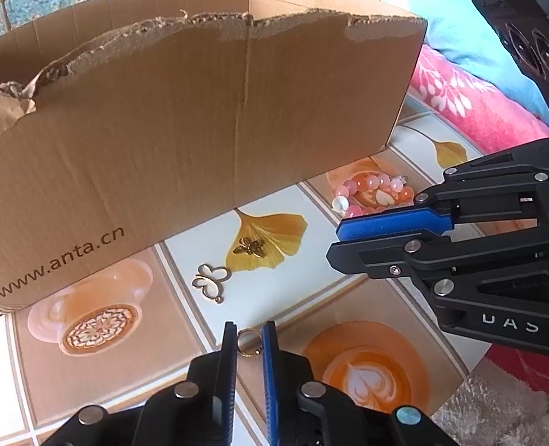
the butterfly-outline charm @ x=210, y=281 depth from viewpoint ... 14.9 cm
the gold butterfly charm @ x=249, y=248 camera depth ... 16.4 cm
direct distance the gold butterfly charm @ x=249, y=248–the brown cardboard box @ x=147, y=147 ... 7.6 cm
depth at the brown cardboard box @ x=147, y=147 ... 11.6 cm
